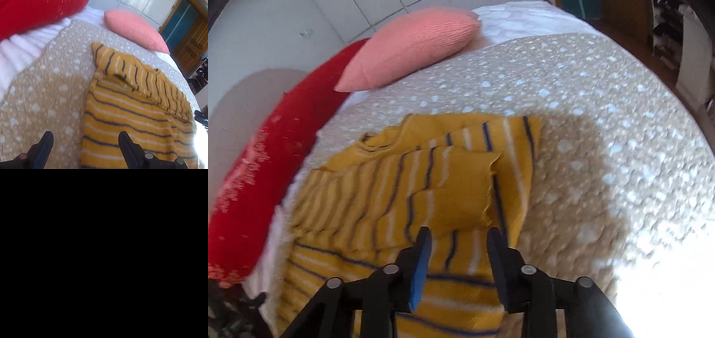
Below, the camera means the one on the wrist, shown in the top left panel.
### What's the range from the camera to the pink cushion at <134, 29> in millimeters? Return JSON.
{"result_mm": 541}

### dist the pink cushion at <134, 29> to the surface at <168, 118> in millimeters? Return JSON.
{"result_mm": 460}

### From the camera, how far is the surface at <151, 77> in millimeters? Return JSON.
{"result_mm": 348}

### Estimate depth: the surface at <32, 21>. Answer in millimeters. Return JSON.
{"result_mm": 262}

